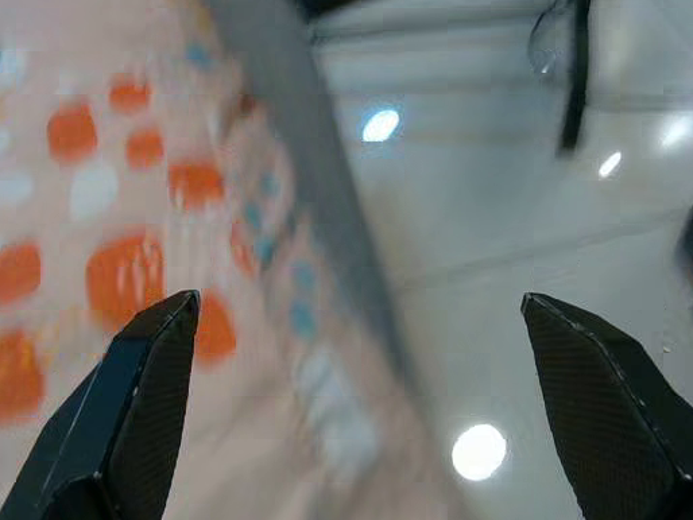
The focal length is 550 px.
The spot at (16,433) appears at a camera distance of 17.6 cm.
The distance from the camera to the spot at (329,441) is 19.1 cm.
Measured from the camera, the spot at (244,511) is 16.9 cm away.
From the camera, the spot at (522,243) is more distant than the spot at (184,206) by 60.7 cm.
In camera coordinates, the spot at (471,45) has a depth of 91.0 cm.
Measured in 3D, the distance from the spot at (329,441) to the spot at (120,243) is 11.1 cm.
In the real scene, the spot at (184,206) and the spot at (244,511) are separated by 12.2 cm, point to point.
